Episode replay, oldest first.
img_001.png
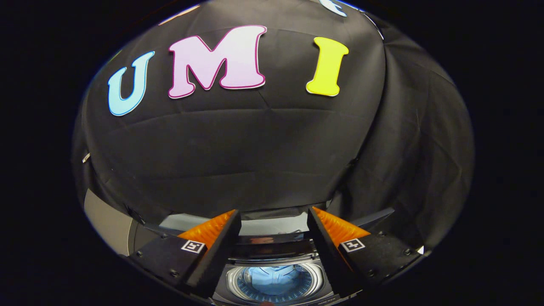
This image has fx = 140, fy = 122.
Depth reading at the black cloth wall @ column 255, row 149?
It's about 557 mm away.
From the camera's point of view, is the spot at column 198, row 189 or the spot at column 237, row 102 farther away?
The spot at column 198, row 189, it's more distant.
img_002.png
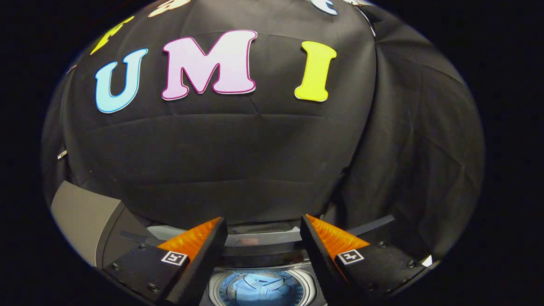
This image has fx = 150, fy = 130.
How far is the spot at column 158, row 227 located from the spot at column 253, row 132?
About 1044 mm.
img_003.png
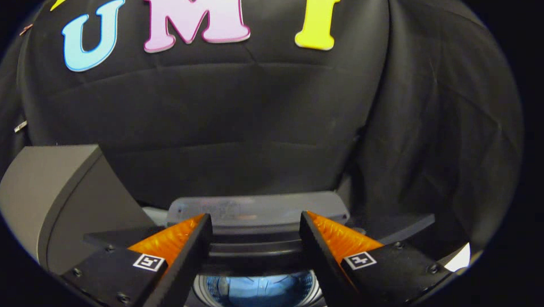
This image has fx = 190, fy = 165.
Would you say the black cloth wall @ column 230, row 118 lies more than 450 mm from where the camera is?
yes
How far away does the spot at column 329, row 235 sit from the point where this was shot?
About 111 mm.
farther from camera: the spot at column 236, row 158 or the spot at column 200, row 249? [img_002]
My answer is the spot at column 236, row 158.
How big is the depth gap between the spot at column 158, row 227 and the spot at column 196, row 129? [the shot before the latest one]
Just about 238 mm.
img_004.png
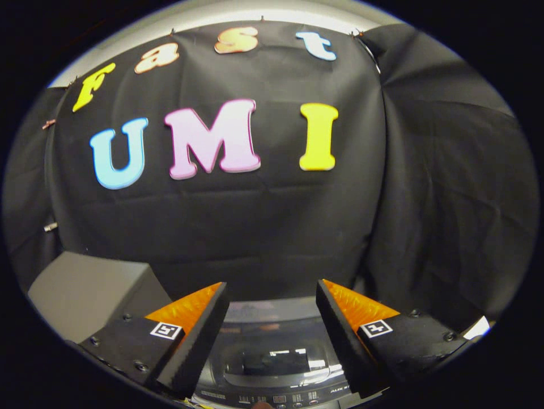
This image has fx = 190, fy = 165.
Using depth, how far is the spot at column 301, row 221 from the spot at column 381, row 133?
Approximately 588 mm.
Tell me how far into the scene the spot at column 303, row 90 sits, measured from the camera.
596 mm from the camera.
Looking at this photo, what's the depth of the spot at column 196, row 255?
Depth: 749 mm.
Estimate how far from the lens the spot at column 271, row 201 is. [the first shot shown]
About 828 mm from the camera.
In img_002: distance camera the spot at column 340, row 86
It's 543 mm away.
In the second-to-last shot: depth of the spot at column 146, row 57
I'd say 426 mm.
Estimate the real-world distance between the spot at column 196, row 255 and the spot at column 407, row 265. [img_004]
About 951 mm apart.
